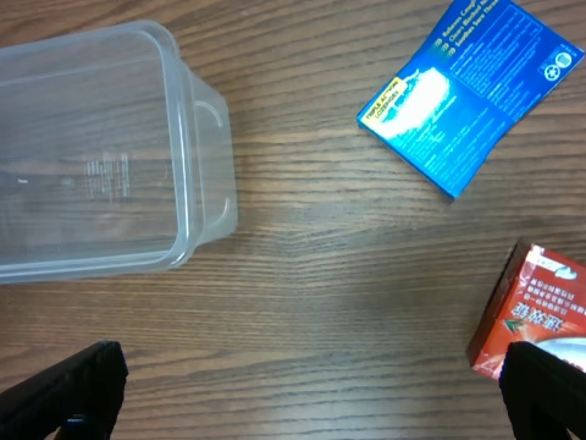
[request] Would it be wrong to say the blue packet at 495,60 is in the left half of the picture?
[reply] Yes.
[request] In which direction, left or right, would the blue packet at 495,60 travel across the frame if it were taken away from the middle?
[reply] Right.
